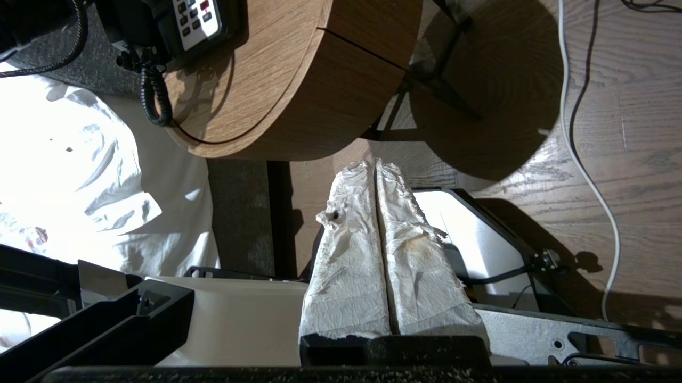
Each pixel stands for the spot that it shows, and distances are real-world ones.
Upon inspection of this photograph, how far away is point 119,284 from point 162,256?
0.834 ft

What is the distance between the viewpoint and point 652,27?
0.627 meters

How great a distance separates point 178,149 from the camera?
2.833 ft

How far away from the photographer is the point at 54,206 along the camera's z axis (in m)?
0.746

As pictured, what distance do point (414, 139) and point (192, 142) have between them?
0.627 meters

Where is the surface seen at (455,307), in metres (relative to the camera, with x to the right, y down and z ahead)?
(0.024, 0.025, 0.072)

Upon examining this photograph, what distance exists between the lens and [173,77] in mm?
476

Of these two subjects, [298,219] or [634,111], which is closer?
[634,111]

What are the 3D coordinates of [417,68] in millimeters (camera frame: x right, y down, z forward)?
(204, -325, 906)

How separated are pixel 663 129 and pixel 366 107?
596mm

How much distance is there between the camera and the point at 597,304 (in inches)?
27.35

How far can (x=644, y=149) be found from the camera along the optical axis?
0.639 m

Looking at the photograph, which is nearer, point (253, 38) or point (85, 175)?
point (253, 38)

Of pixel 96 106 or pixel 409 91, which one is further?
pixel 409 91

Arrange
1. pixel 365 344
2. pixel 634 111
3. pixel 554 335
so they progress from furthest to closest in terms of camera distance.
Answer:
pixel 634 111
pixel 554 335
pixel 365 344

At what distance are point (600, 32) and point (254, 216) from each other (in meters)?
0.946

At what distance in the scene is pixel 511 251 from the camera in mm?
552

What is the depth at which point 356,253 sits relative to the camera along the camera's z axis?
8.4 centimetres

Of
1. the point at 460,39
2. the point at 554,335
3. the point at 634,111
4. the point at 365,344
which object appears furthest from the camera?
the point at 460,39

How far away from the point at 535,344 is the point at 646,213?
0.504 m

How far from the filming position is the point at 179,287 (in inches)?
11.93

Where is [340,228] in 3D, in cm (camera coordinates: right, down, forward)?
(0.0, 1.0, 9.2)
